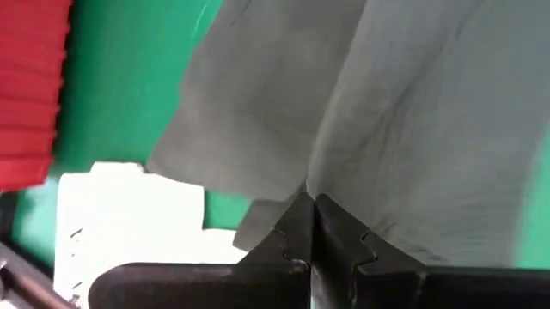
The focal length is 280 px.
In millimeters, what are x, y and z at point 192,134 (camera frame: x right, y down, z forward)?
(-83, -23, 269)

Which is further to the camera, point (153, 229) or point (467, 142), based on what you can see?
point (153, 229)

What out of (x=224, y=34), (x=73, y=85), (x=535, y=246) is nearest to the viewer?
(x=535, y=246)

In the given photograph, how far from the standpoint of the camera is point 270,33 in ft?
0.75

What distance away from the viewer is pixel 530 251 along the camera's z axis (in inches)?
7.02

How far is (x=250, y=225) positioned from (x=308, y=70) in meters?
0.14

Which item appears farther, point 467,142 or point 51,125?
point 51,125

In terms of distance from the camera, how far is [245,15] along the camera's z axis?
23.5 centimetres

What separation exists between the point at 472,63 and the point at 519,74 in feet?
0.09

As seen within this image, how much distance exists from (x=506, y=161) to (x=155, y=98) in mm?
306

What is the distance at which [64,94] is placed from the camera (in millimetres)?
350

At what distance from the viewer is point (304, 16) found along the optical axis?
0.710 feet

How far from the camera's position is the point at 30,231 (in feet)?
1.29

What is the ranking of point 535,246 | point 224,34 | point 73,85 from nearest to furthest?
point 535,246, point 224,34, point 73,85

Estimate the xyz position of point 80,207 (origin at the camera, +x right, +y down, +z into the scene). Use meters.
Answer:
(-0.226, 0.057, 0.316)

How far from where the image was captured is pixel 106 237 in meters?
0.30

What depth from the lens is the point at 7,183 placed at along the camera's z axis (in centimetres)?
30.5

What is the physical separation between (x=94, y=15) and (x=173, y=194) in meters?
0.24

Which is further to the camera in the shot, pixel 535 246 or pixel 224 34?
pixel 224 34

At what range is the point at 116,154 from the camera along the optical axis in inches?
12.55

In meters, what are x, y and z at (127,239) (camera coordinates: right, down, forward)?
(-0.160, 0.088, 0.295)

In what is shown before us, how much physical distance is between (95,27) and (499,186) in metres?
0.42

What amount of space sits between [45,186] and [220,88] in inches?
12.14
